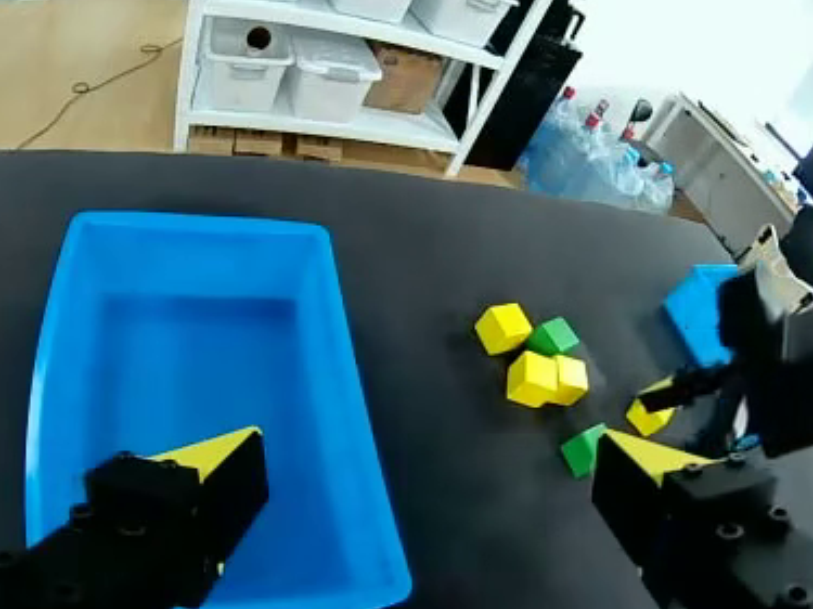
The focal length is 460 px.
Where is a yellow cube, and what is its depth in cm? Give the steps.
Pixel: (501, 326)
Edges: (479, 338), (526, 315)
Size in pixels = sqrt((526 - 479)^2 + (338 - 315)^2) = 52 px
Real size ≈ 4.4 cm
Distance from the camera = focal length * real size / size in pixels = 460 * 4.4 / 52 = 38.9 cm
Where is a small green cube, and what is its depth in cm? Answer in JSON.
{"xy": [577, 454], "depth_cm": 31.8}
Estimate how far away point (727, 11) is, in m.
2.097
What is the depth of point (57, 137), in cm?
114.6
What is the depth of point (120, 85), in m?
1.424
